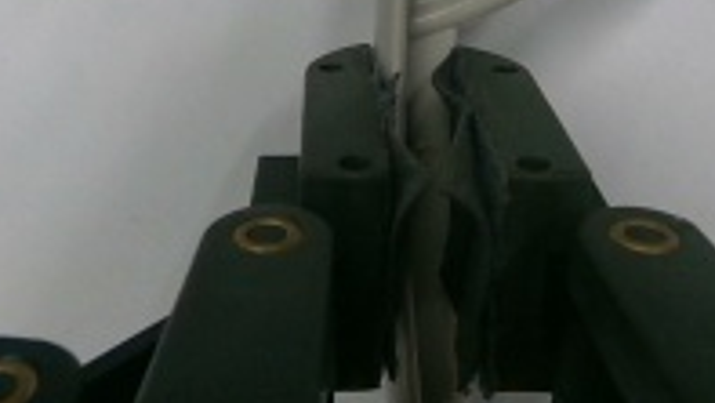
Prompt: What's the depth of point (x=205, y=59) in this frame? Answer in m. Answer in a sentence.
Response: Point (x=205, y=59) sits about 0.124 metres away.

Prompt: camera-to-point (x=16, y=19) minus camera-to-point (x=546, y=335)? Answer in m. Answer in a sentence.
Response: It's 0.046 metres deeper.

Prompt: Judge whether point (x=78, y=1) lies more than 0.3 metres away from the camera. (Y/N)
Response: N

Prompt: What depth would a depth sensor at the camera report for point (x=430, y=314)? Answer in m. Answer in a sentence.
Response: It's roughly 0.097 metres from the lens.

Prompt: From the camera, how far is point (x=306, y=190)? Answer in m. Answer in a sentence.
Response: I'd say 0.083 metres.

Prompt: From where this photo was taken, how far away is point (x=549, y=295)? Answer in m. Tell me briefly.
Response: Depth: 0.084 metres.

